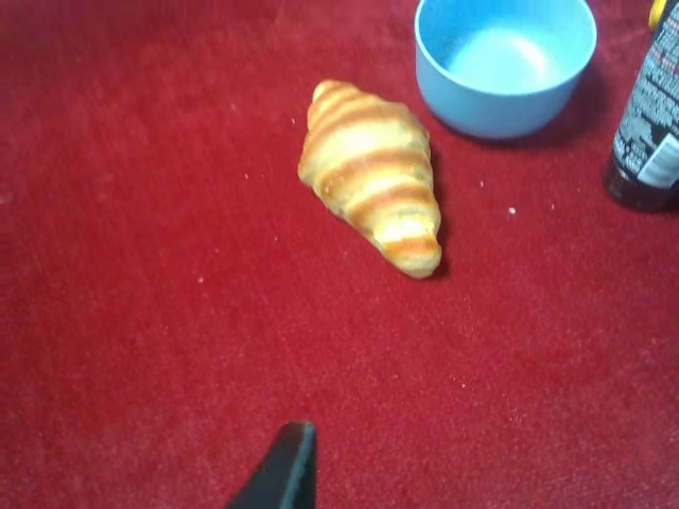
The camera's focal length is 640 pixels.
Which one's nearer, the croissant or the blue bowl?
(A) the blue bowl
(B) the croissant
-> B
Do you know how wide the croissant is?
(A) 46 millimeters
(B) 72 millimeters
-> B
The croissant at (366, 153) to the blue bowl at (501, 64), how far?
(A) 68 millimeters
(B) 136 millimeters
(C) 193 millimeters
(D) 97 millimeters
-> B
